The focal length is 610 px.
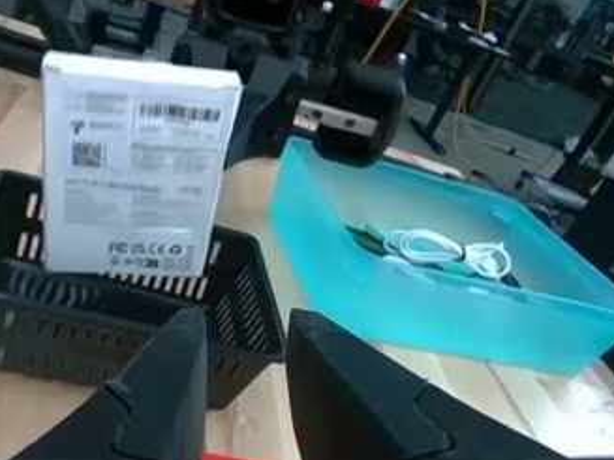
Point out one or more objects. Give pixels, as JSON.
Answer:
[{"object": "teal tray", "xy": [457, 260]}]

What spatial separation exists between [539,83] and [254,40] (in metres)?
4.731

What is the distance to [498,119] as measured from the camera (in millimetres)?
4788

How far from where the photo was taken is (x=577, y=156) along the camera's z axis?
13.630 ft

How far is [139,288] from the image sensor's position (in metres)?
0.341

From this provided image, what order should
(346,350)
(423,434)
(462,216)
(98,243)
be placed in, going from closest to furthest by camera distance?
(423,434) → (346,350) → (98,243) → (462,216)

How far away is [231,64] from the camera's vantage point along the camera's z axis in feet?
1.139

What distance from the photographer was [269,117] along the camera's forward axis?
342 millimetres

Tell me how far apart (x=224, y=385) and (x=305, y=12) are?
21.3 centimetres

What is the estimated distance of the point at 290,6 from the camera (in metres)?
0.347

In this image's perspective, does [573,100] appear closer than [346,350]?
No

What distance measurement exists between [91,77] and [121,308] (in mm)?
143

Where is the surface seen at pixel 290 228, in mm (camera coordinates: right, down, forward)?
(-15, -1, 492)

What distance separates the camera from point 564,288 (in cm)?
55.1

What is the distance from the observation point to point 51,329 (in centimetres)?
25.7

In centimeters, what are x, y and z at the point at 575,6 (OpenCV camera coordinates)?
(179.4, -152.2, 453.8)

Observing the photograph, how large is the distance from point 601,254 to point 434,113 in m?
1.731

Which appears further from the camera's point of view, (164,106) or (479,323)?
(479,323)
